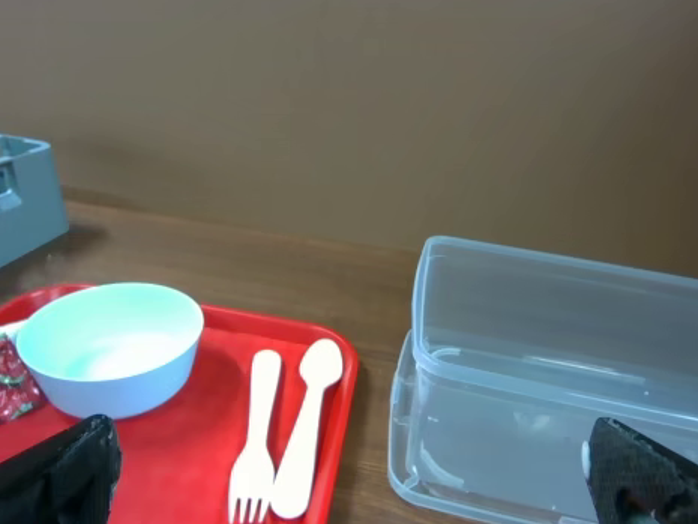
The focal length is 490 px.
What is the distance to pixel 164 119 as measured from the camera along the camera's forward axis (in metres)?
0.594

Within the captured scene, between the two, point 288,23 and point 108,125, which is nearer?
point 288,23

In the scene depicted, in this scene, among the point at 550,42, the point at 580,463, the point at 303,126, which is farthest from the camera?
the point at 303,126

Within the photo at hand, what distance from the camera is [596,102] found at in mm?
502

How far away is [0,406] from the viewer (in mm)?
316

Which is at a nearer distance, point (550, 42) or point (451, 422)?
point (451, 422)

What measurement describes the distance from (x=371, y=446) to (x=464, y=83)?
38.2 centimetres

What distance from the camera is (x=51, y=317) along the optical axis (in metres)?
0.359

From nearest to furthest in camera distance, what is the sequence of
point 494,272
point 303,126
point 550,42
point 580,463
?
point 580,463, point 494,272, point 550,42, point 303,126

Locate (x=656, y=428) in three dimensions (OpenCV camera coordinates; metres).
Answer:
(0.151, 0.082, 0.235)

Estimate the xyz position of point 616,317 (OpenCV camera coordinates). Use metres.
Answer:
(0.220, 0.046, 0.397)

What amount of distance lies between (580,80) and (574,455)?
0.390 meters

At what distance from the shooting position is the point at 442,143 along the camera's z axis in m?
0.549

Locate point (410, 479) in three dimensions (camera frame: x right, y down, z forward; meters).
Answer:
(0.039, 0.136, 0.303)

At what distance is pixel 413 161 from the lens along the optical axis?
1.852 feet

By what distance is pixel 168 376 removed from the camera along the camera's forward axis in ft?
1.081

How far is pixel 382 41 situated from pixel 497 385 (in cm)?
40.0

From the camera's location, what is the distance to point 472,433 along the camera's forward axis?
27.1 centimetres

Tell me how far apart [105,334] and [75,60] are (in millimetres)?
378

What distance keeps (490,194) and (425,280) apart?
27.7 cm

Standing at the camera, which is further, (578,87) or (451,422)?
(578,87)

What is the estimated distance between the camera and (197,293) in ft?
1.585

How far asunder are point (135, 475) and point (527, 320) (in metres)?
0.317
